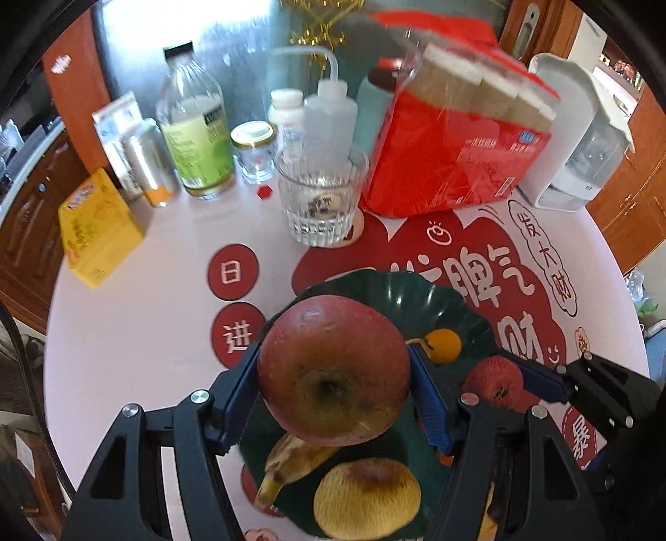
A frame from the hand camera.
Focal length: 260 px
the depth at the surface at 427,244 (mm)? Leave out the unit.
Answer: 279
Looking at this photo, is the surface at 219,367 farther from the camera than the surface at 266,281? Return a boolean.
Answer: False
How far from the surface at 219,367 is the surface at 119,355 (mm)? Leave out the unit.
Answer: 119
